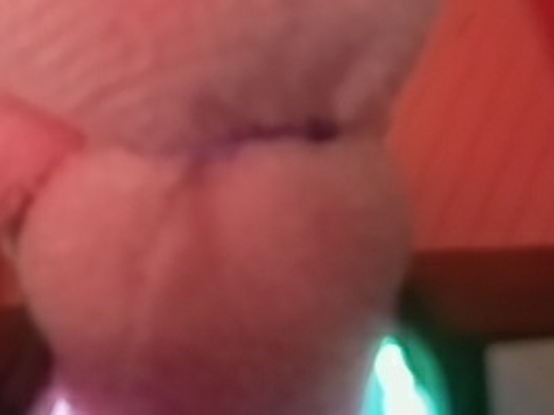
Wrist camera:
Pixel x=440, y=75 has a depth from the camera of 16.4 cm.
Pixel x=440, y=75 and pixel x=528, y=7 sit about 2.8 cm from each other.
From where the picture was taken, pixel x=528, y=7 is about 16.4 cm away.
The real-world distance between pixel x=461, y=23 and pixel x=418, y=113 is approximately 2.4 cm.
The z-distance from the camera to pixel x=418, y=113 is 16.4 cm.
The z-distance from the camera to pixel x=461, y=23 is 16.4 cm.
